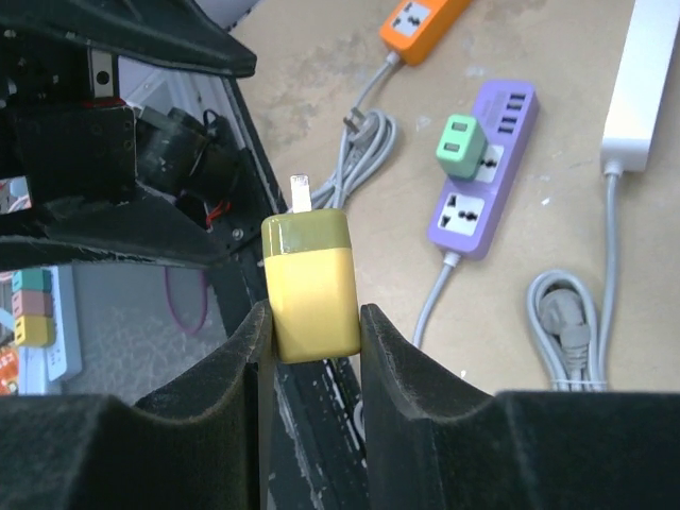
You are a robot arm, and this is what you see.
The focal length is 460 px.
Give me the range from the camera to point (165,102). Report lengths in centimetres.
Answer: 71.8 centimetres
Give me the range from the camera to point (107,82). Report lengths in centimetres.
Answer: 20.5 centimetres
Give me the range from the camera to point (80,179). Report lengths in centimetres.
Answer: 21.0 centimetres
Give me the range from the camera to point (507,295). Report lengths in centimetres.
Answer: 40.0 centimetres
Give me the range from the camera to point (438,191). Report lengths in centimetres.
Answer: 45.5 centimetres
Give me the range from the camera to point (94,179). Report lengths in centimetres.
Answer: 21.5 centimetres
